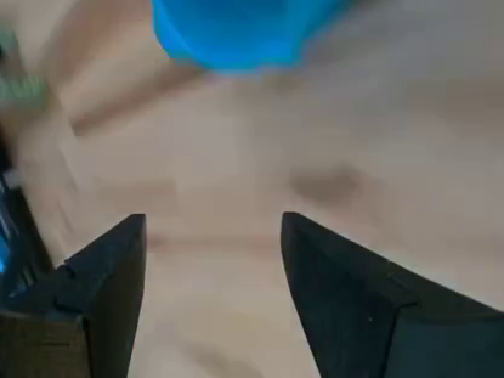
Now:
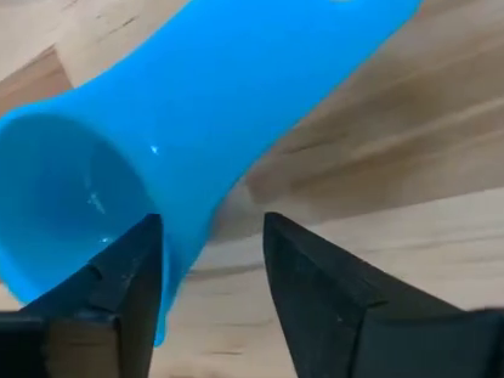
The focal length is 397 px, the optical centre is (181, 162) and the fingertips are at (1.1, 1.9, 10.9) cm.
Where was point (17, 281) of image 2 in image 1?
[182, 46]
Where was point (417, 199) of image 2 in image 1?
out of view
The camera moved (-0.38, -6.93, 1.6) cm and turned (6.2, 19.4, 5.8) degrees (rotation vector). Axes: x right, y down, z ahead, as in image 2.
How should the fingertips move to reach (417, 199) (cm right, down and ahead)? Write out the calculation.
In image 1: out of view, so can't triangulate
Depth ≈ 10.6 cm
Right of the camera = (x - centre x) × depth / focal length = (417 - 181) × 10.6 / 397 = 6.3 cm
Down from the camera = (y - centre y) × depth / focal length = (199 - 162) × 10.6 / 397 = 1.0 cm
Offset = (right, down, depth) - fingertips = (6.3, 1.0, 10.6) - (1.1, 1.9, 10.9) = (5.2, -0.9, -0.3) cm
If I closed now, would that point be between the fingertips? no
